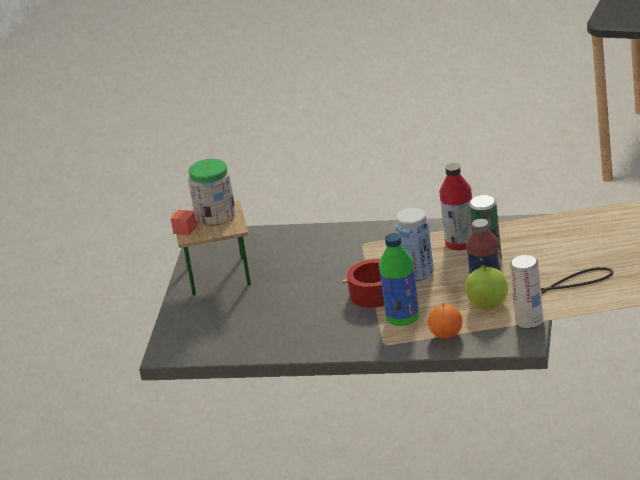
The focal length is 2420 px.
(1) Tell me how far into the scene the surface at 478,292 sits, measured from the camera.
[A] 4.55 m [B] 8.77 m
Solution: A
(2) Is it the surface at 425,46 or the jar at pixel 211,192 that's closer to the camera?
[A] the surface at 425,46 [B] the jar at pixel 211,192
Solution: B
(3) Is the surface at 333,456 less than 4 m out from the lens?
[A] Yes [B] No
Solution: B
(4) Work out how far the bottle at pixel 398,283 is from the camera's viewpoint.
[A] 4.53 m [B] 1.12 m [C] 2.25 m [D] 9.12 m
Solution: A
(5) Work out how far the surface at 392,242 is from the camera's viewpoint.
[A] 4.51 m [B] 8.58 m
Solution: A
(6) Give me the depth of the surface at 561,276.
[A] 4.66 m [B] 1.42 m [C] 0.79 m [D] 2.58 m
Solution: A
